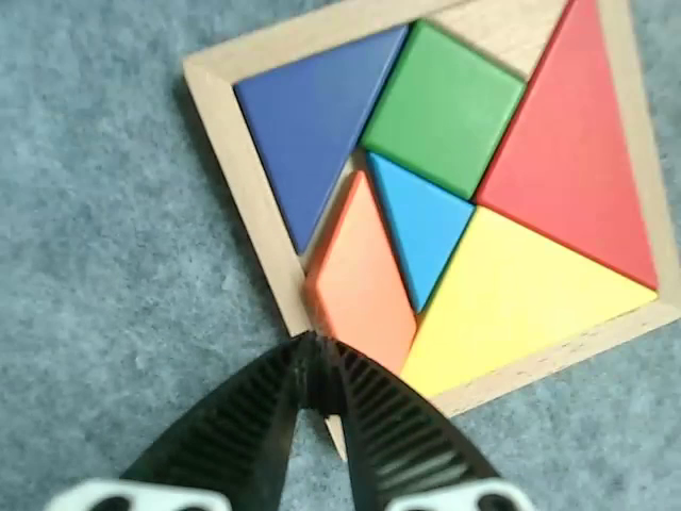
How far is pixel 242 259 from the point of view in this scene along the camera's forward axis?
13.9 centimetres

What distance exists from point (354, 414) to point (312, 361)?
23 millimetres

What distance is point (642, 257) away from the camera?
0.149 meters

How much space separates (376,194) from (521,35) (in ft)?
0.192

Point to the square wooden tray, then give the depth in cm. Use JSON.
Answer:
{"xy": [252, 181], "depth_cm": 12.8}

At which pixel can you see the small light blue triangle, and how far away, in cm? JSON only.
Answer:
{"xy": [420, 218], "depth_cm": 13.5}

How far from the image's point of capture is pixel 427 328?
0.141 m

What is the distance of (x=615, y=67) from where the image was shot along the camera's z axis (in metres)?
0.138

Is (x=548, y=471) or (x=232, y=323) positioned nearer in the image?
(x=232, y=323)

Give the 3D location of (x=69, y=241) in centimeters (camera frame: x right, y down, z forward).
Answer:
(-7.7, -0.4, 13.1)

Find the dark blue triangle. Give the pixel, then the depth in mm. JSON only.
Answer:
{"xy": [310, 118], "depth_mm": 127}

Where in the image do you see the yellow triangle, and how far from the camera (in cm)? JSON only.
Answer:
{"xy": [511, 299], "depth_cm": 14.4}

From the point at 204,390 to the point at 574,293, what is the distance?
115 mm

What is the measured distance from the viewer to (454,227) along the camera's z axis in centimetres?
13.7

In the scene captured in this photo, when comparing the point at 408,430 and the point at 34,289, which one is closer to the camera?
the point at 408,430

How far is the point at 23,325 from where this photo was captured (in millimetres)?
131

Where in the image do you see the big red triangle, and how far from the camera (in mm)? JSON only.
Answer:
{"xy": [569, 160], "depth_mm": 140}

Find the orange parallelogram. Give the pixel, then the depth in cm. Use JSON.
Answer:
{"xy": [356, 281], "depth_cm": 13.5}

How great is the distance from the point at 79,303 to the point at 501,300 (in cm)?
12.1

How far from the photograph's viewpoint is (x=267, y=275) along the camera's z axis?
13.3cm

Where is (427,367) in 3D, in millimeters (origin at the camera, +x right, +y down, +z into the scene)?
(22, 33, 143)

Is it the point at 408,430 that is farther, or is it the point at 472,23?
the point at 472,23

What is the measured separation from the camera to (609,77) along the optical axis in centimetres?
13.8
